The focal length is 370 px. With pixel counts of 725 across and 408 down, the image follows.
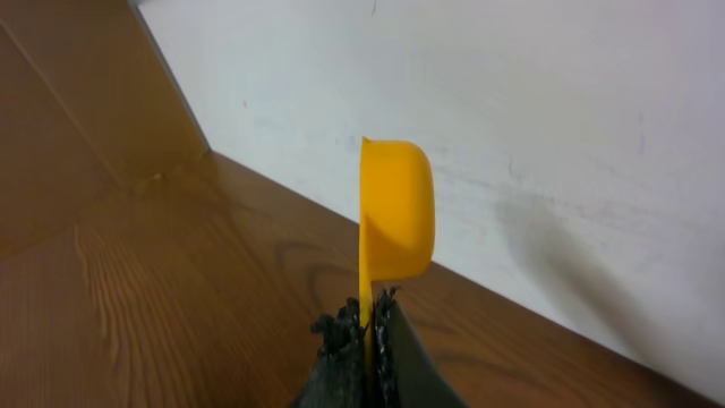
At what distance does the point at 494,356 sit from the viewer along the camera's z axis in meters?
0.342

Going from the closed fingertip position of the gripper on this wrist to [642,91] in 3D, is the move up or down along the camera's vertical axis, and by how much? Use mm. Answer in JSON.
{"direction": "up", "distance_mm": 97}

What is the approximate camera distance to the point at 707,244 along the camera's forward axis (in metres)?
0.219

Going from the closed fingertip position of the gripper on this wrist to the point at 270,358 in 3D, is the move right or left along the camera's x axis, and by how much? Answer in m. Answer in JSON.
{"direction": "left", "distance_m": 0.097}

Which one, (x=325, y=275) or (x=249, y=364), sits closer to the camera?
(x=249, y=364)

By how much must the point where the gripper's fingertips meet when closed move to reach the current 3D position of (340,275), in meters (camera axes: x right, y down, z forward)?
(-0.024, 0.060, 0.380)

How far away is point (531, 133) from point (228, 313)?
40.6 centimetres

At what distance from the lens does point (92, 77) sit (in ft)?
2.458

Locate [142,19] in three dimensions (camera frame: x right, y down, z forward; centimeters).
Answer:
(-46.2, -38.8, 77.4)

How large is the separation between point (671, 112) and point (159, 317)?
22.37 inches

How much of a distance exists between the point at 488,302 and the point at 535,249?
0.310ft

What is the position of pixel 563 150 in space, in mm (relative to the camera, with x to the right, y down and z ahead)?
(143, -36, 255)

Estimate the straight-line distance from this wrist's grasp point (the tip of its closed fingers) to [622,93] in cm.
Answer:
21.5

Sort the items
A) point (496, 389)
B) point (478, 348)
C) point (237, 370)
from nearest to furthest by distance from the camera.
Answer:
point (496, 389) → point (478, 348) → point (237, 370)

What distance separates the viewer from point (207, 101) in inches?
30.22

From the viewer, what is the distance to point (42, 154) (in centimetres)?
73.6

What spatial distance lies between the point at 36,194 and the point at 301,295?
67.0 centimetres

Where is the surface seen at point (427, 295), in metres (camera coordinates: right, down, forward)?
(0.078, 0.106, 0.417)

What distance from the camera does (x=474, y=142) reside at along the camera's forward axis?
1.012ft

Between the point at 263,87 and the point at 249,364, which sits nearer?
the point at 249,364

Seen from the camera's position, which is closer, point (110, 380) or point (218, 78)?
point (110, 380)

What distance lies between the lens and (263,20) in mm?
447

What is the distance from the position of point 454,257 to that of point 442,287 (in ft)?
0.121

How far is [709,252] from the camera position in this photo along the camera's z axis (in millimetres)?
221

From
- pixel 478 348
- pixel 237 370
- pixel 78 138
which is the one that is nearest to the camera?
pixel 478 348

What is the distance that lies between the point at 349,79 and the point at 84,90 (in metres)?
0.668

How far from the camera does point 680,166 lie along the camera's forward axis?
20.9 cm
